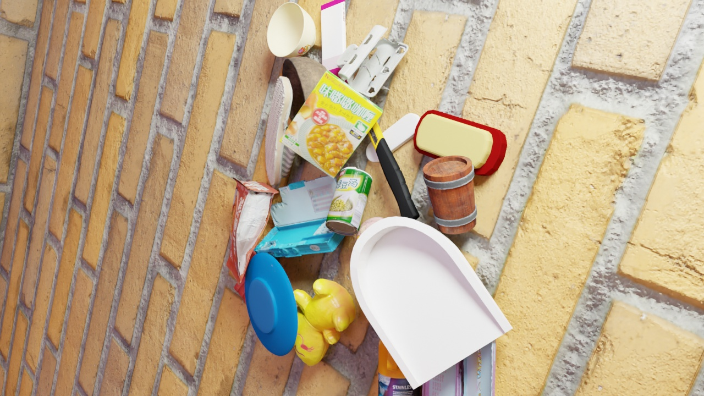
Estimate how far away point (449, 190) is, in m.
0.814
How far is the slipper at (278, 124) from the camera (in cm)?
110.5
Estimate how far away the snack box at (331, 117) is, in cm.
97.3
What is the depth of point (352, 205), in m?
0.952
